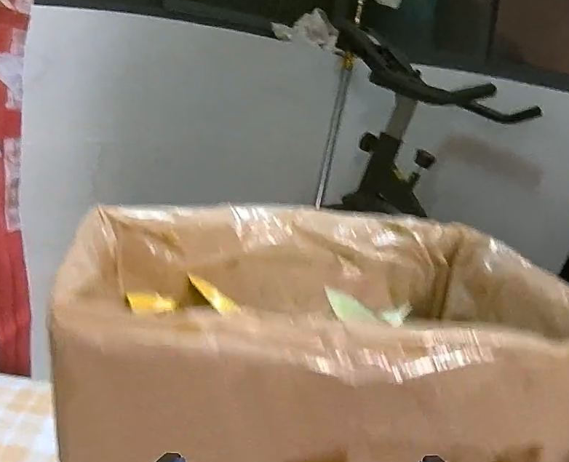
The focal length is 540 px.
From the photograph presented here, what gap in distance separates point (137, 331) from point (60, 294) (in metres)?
0.04

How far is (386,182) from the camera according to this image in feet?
4.60

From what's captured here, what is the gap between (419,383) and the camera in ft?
0.70

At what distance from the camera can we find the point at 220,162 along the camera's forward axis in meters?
1.48

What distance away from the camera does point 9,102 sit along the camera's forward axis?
727 millimetres

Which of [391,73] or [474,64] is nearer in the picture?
[391,73]

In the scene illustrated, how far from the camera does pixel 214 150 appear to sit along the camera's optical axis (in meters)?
1.46

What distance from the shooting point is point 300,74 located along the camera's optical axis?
64.81 inches

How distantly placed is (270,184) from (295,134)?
18.0 centimetres

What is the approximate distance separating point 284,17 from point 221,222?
1.48m

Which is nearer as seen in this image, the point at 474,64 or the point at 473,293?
the point at 473,293

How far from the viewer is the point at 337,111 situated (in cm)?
178.8

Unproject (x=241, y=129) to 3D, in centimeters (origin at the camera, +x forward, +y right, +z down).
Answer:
(151.5, -12.1, -28.6)

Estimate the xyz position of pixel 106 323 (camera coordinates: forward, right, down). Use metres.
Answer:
(0.187, -0.064, 0.032)

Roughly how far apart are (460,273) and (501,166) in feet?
3.82

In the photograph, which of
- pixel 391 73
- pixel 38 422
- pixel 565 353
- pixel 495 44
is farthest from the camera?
pixel 495 44

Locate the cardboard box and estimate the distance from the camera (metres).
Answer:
(326, 397), 0.206 metres

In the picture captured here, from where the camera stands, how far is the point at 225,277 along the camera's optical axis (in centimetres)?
38.2
